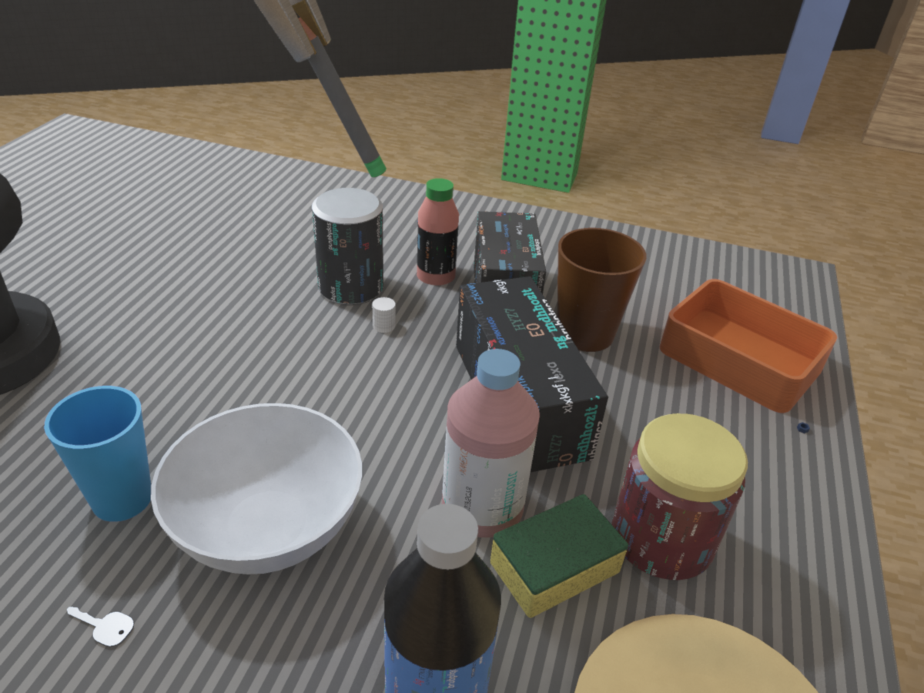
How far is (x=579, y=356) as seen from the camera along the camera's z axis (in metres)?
0.672

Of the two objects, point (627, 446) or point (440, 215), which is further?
point (440, 215)

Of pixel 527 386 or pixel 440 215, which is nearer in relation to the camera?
pixel 527 386

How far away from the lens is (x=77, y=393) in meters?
0.578

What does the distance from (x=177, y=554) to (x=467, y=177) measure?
2.234 m

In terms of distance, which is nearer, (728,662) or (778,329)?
(728,662)

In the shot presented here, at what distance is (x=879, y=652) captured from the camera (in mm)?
552

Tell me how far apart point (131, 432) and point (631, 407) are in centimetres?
44.7

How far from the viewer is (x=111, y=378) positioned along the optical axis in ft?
2.398

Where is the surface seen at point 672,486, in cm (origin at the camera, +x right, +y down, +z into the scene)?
(14.7, 9.8, 52.9)

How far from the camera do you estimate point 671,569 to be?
57.5 centimetres

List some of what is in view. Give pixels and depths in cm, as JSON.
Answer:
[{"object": "bottle", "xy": [441, 610], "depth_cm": 38.3}, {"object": "can", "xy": [349, 245], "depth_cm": 79.1}]

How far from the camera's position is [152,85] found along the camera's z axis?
3130mm

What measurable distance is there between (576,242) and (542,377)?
207mm

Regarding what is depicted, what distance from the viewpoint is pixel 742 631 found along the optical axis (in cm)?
54.3

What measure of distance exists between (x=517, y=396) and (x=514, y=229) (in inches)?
13.36

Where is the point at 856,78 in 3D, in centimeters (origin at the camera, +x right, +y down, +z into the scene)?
(194.1, -131.6, 373.2)

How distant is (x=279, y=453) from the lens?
2.101 feet
